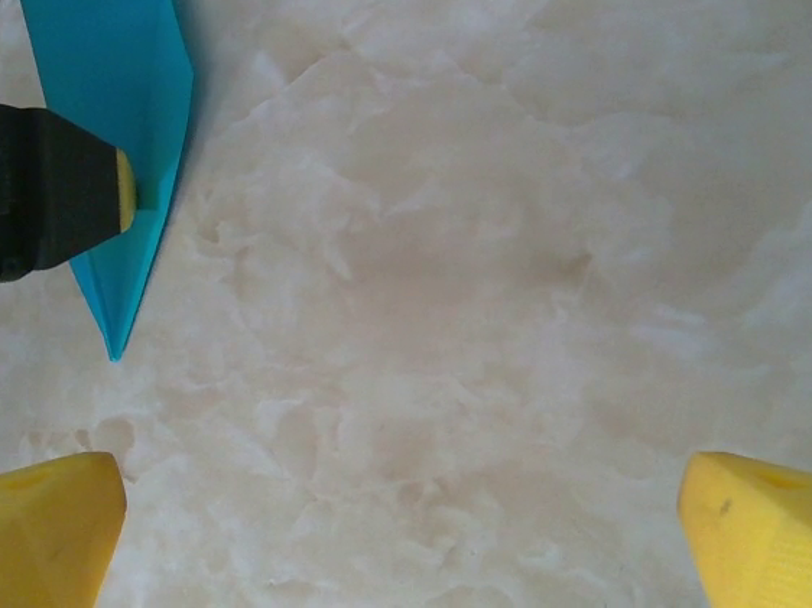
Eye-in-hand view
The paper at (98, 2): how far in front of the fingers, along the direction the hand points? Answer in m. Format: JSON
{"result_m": 0.231}
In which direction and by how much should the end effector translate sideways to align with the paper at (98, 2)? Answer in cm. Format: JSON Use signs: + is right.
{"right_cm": -14.4}
